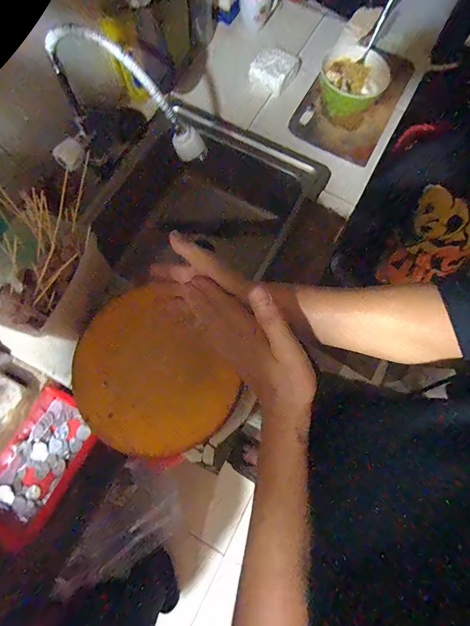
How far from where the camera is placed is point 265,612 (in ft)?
0.839

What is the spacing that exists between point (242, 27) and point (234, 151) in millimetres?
364

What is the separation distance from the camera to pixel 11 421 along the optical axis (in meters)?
0.559

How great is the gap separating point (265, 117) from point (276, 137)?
5.5 cm

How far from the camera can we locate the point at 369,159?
2.414 ft

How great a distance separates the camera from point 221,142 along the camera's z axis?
740mm

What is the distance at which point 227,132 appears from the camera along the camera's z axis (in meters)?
0.744

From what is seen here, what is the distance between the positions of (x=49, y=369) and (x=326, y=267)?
1.995 feet

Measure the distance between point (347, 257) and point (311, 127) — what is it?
307 mm

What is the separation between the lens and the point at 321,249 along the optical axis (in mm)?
757

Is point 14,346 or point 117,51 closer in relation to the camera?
point 117,51

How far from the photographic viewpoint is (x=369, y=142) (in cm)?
73.9

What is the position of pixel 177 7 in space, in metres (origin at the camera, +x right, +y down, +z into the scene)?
(-0.126, -0.670, 0.720)

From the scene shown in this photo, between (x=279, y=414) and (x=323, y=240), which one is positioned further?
(x=323, y=240)

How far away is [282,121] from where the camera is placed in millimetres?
746

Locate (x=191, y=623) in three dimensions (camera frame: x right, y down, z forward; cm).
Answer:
(-15.0, 107.5, 113.4)

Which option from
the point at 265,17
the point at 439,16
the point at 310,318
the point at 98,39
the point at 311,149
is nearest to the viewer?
the point at 310,318

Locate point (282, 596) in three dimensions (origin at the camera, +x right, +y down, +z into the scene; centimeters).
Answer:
(3.7, 22.1, 25.5)

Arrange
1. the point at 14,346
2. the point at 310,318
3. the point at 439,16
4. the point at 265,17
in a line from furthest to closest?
the point at 439,16 > the point at 265,17 > the point at 14,346 > the point at 310,318

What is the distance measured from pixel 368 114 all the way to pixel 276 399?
0.732m

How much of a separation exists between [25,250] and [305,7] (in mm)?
1104

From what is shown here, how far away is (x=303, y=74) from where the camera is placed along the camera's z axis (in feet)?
2.430
